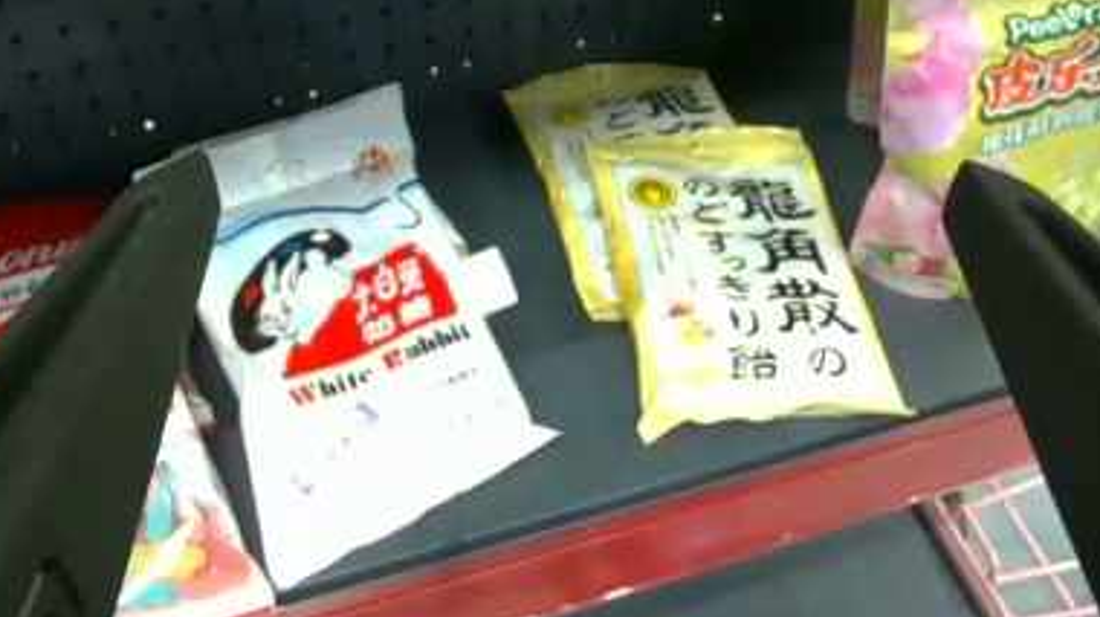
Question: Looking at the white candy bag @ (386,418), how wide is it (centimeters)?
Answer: About 11.7 cm, judging by the image.

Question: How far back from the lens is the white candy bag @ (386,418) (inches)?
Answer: 16.6 in or so.

